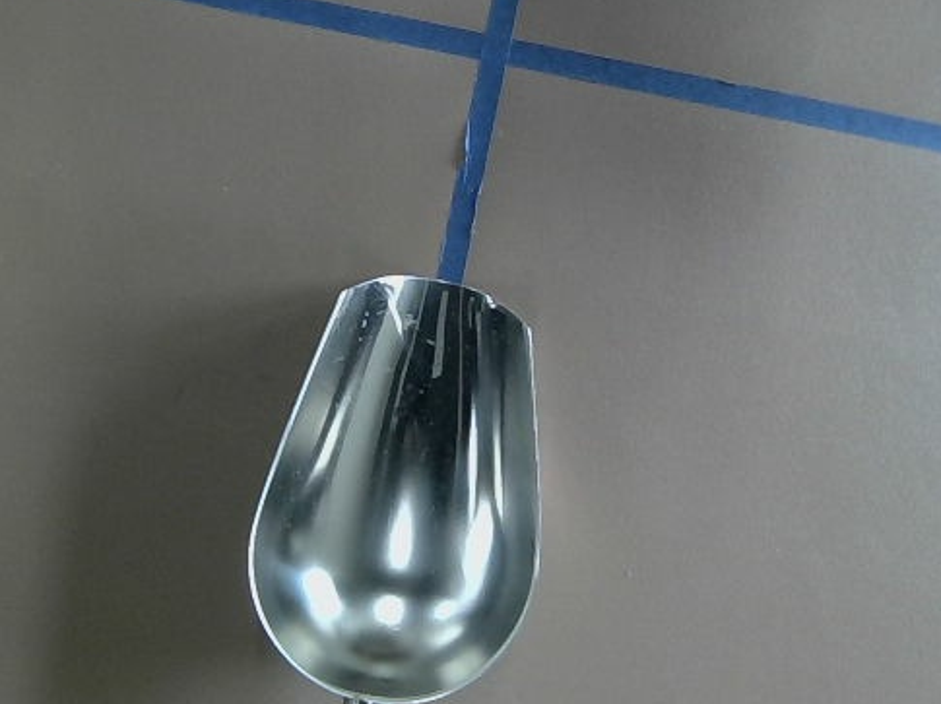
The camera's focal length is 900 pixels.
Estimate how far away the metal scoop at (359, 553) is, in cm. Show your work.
Actual size: about 9.8 cm
Opposite edges: (256, 519), (525, 608)
Size in the image = sqrt((525 - 256)^2 + (608 - 519)^2) = 283 px
Depth = focal length * actual size / size in the image = 900 * 9.8 / 283 = 31.2 cm
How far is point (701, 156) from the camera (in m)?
0.344
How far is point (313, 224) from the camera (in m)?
0.342
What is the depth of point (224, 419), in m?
0.344
